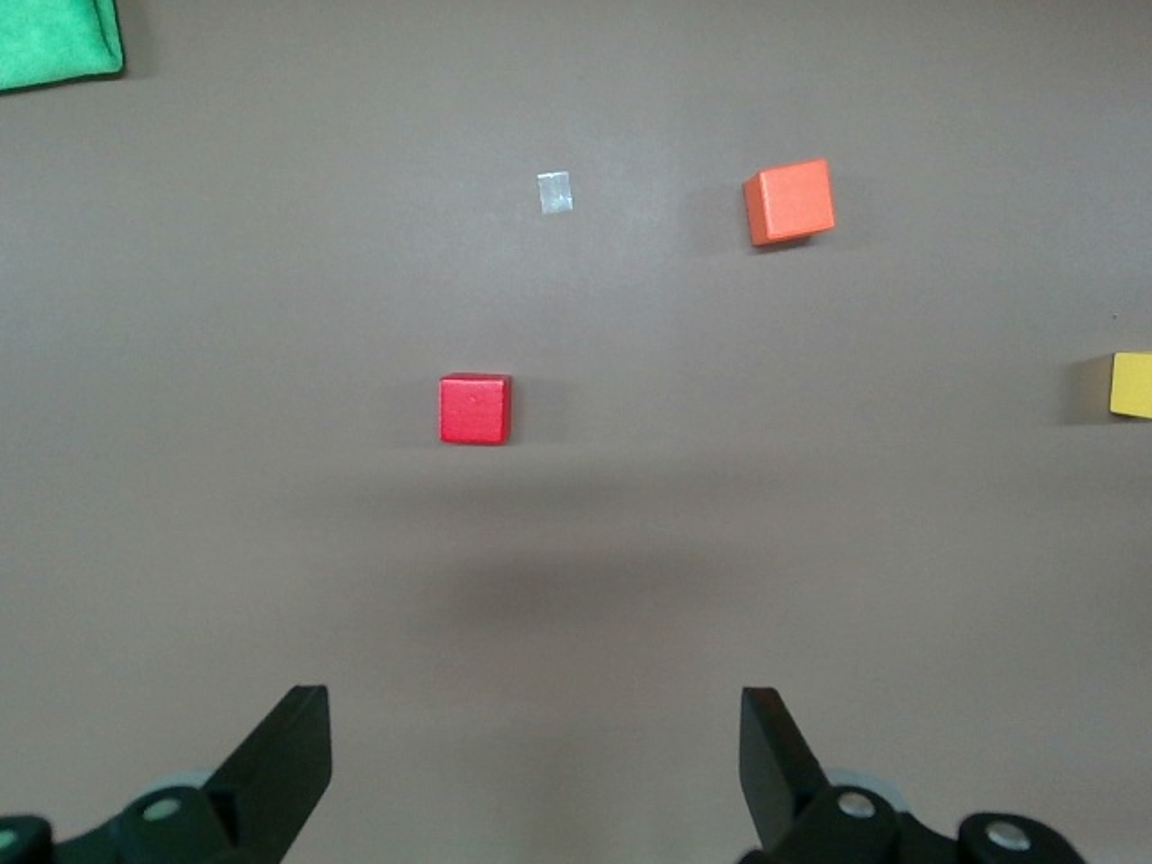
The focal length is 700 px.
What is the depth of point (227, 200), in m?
0.54
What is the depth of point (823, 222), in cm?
50.3
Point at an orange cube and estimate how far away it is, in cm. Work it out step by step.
Location: (785, 197)
Opposite edges: (747, 209), (831, 194)
Apparent size = sqrt((831 - 747)**2 + (209 - 194)**2) = 85 px
Physical size ~ 5.9 cm
Distance = focal length * physical size / apparent size = 700 * 5.9 / 85 = 48.6 cm
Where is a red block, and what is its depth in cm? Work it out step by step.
Location: (474, 400)
Opposite edges: (440, 408), (510, 408)
Apparent size = 510 - 440 = 70 px
Physical size ~ 5.2 cm
Distance = focal length * physical size / apparent size = 700 * 5.2 / 70 = 52.0 cm
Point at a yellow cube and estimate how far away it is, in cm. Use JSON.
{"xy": [1125, 377], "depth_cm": 55.9}
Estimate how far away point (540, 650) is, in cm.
60.5
